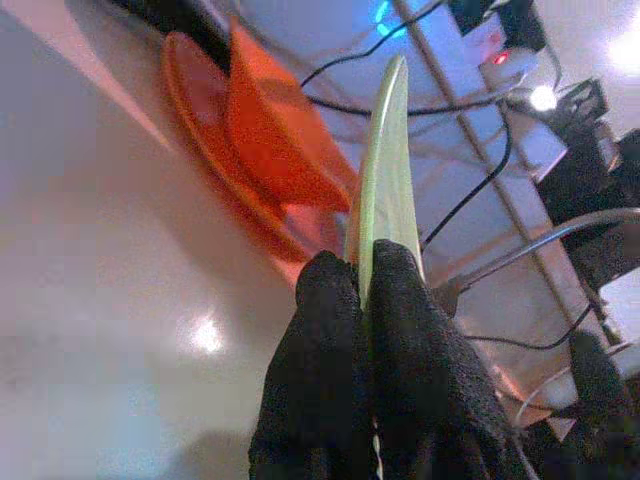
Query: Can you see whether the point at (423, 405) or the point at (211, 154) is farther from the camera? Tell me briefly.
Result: Farther: the point at (211, 154)
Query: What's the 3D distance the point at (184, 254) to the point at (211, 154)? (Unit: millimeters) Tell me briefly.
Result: About 90 mm apart.
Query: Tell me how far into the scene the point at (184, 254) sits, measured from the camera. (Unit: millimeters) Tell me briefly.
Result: About 184 mm.
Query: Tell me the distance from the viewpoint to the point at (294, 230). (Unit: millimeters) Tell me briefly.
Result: The camera is 332 mm from the point at (294, 230).
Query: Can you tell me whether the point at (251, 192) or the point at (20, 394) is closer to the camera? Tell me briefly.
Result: It's the point at (20, 394).
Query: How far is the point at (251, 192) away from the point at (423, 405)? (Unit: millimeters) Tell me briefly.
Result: roughly 249 mm
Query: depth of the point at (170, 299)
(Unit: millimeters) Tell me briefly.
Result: Roughly 160 mm from the viewpoint.
